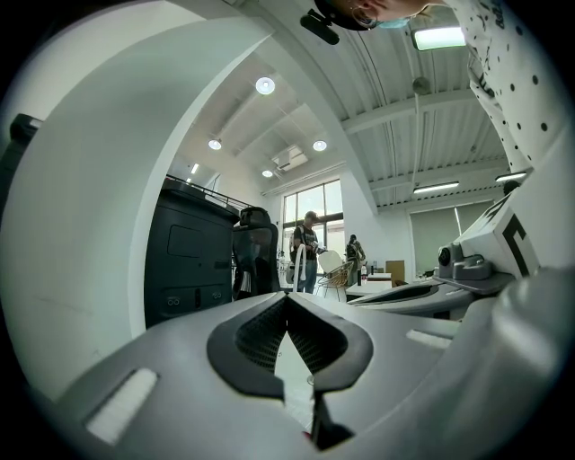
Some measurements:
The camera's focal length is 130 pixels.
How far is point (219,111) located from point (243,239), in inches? Roughly 223.0 inches.
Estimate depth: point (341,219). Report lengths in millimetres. Close to 5355 millimetres.
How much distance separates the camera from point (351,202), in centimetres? Depth: 501.5 centimetres.
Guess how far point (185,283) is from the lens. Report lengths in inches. Point (185,283) sits about 18.3 inches away.
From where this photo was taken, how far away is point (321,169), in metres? 5.600 metres.
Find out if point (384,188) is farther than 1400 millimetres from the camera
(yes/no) yes
